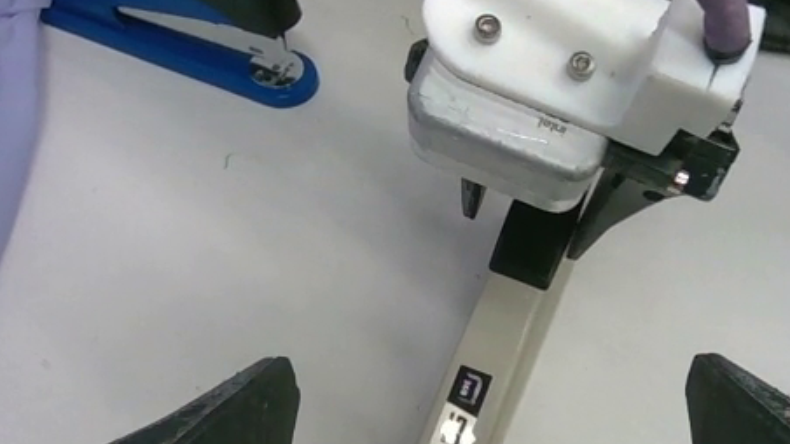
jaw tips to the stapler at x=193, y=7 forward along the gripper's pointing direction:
250 mm
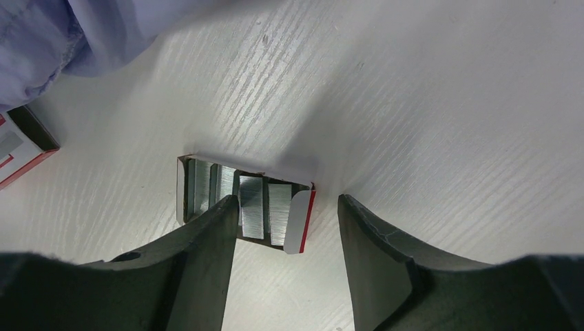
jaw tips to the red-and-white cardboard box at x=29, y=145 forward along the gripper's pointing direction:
33 mm
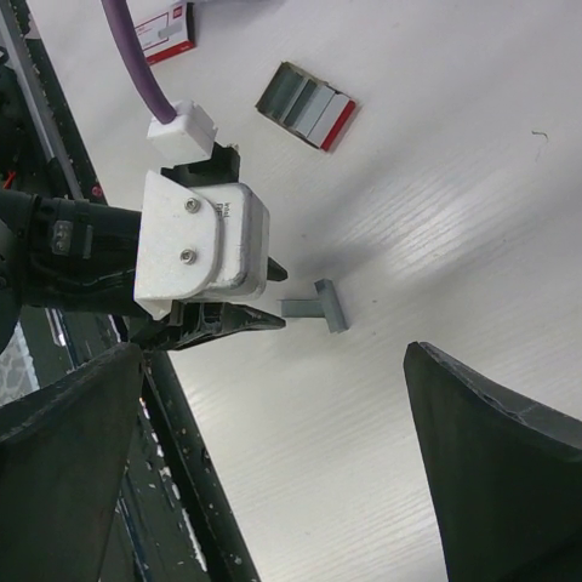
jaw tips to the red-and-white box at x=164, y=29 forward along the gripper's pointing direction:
377 mm
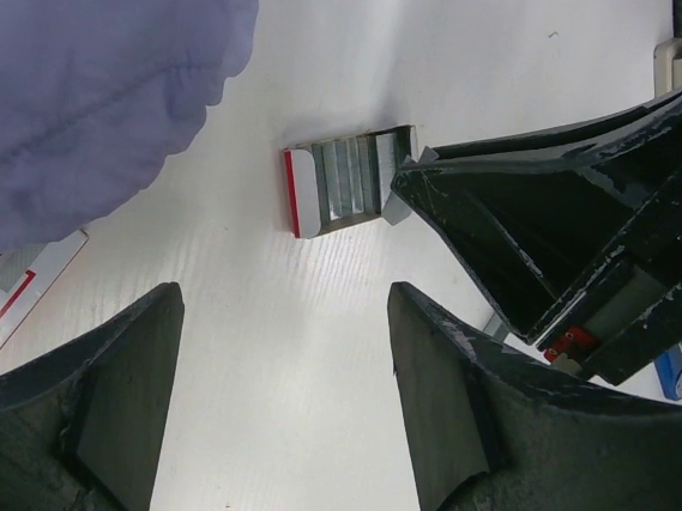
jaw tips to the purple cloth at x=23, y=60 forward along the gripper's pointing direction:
16 mm
